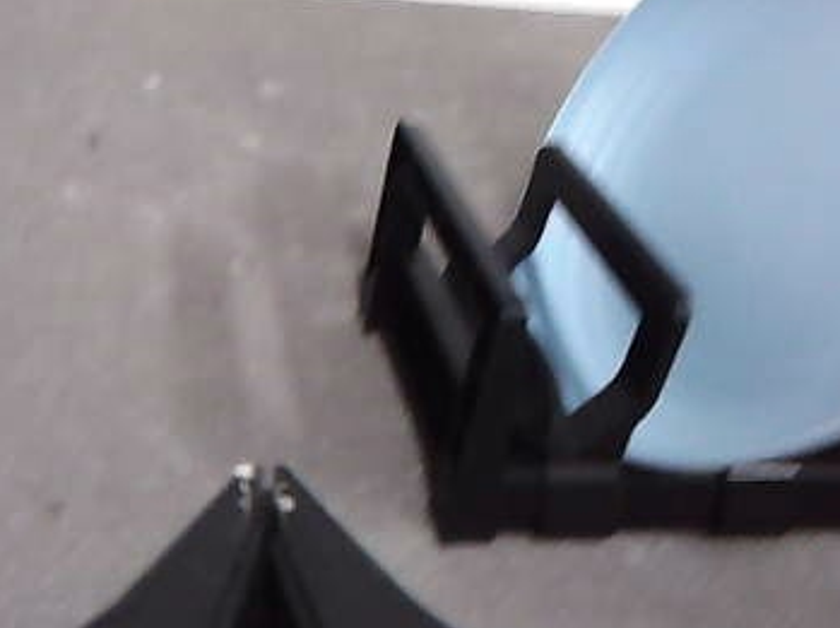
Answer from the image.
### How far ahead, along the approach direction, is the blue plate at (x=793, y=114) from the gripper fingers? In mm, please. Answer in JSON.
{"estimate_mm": 241}

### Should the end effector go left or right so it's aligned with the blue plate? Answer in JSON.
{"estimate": "right"}

